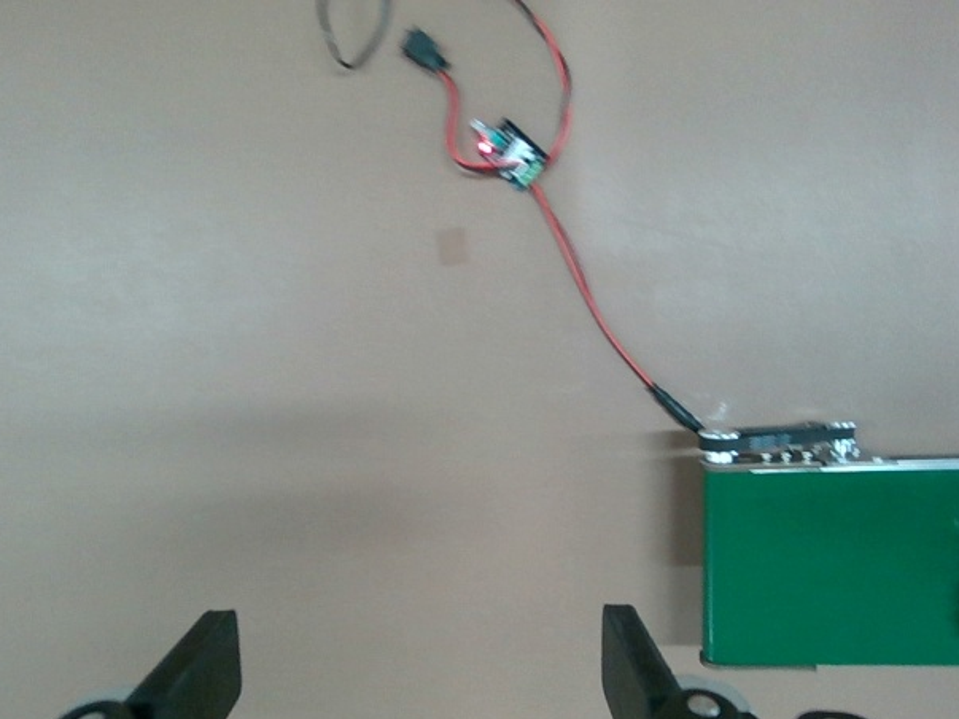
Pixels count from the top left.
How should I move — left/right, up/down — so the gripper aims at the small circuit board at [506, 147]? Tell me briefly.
You'd go 44mm right and 225mm up.
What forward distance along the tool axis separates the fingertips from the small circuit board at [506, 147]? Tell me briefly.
Approximately 347mm.
